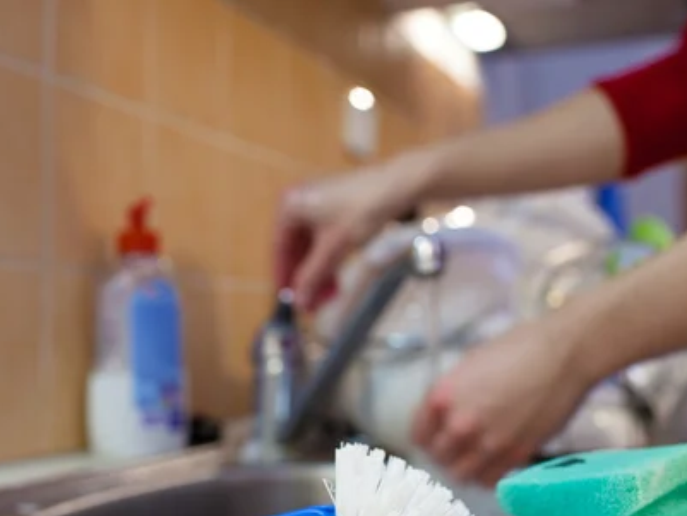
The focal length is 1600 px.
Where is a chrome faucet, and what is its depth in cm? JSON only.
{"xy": [319, 390], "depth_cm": 124.9}
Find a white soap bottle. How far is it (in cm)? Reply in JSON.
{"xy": [137, 354], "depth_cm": 121.7}
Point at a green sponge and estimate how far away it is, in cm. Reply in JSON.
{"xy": [638, 515], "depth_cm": 75.7}
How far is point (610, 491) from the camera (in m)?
0.744
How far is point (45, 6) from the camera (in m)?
1.182
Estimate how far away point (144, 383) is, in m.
1.223
